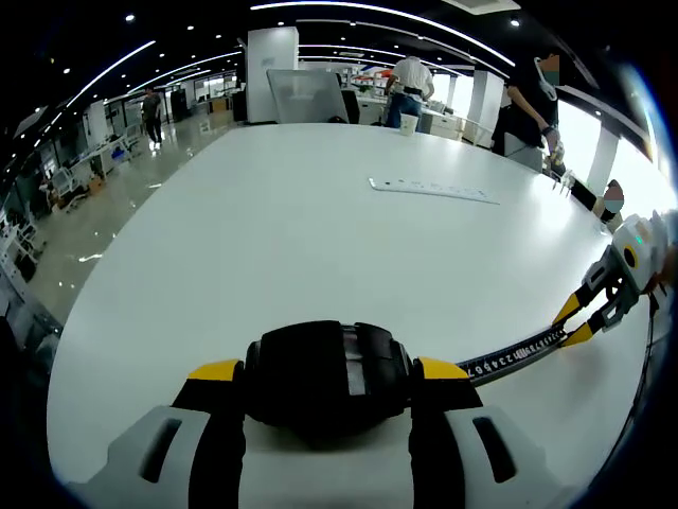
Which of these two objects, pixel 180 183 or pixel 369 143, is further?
pixel 369 143

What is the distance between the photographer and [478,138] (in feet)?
12.971

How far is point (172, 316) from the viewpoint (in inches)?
6.63

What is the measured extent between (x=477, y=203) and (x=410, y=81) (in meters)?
2.193

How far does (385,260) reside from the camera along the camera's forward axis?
0.240 m

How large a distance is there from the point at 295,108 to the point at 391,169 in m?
0.683

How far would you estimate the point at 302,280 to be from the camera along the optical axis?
214mm

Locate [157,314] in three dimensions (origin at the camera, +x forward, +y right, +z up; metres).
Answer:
(0.167, -0.177, -0.056)

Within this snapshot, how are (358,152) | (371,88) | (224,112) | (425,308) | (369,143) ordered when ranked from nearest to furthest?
(425,308) → (358,152) → (369,143) → (371,88) → (224,112)

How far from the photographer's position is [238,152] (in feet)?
1.668

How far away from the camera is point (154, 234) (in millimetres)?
254

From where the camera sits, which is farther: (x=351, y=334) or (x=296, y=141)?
(x=296, y=141)

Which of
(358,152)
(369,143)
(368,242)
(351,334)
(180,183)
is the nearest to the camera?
(351,334)

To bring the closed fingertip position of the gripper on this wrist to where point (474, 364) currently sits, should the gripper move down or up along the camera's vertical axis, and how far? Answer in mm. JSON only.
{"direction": "down", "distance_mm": 31}

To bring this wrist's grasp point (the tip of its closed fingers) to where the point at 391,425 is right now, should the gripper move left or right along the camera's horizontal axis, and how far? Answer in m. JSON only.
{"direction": "right", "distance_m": 0.036}

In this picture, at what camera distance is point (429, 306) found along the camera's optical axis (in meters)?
0.197

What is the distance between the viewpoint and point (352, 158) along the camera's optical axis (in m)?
0.474

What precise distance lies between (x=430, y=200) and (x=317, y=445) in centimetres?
37.3

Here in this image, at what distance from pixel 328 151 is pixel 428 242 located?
1.196ft

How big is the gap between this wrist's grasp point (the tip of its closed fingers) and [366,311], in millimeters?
81

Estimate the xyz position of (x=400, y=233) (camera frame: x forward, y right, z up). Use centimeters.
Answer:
(27.7, 8.5, 3.1)

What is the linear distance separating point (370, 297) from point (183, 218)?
29.1 centimetres

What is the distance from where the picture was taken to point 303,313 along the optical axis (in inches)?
7.37

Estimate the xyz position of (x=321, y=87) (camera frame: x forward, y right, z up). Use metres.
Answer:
(0.884, -0.066, 0.856)

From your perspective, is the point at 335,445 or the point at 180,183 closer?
the point at 335,445

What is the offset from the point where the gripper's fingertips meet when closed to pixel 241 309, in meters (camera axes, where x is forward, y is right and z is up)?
(0.069, -0.087, 0.013)

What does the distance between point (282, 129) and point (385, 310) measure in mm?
756
